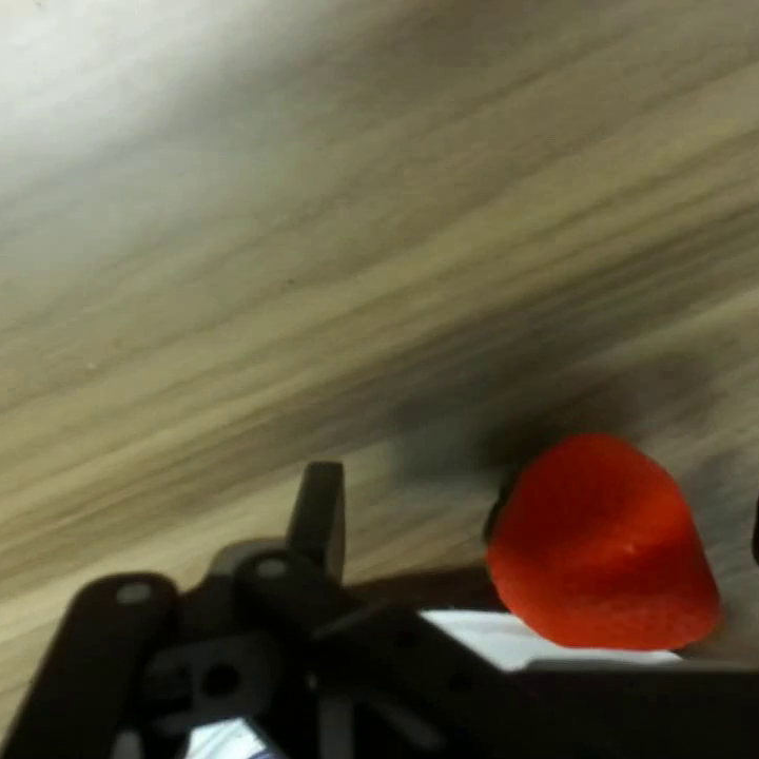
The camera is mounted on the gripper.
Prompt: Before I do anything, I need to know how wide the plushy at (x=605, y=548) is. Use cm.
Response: 4.2 centimeters

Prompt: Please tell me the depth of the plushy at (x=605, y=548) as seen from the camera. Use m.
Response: 0.146 meters

